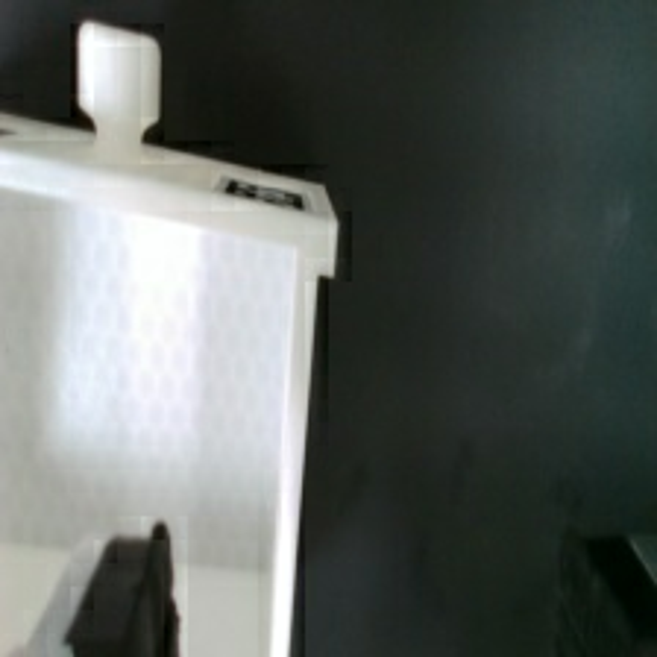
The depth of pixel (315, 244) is 10.8cm.
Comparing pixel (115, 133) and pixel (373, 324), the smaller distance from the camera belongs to pixel (115, 133).
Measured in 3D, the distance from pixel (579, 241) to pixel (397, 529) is 8.6cm.
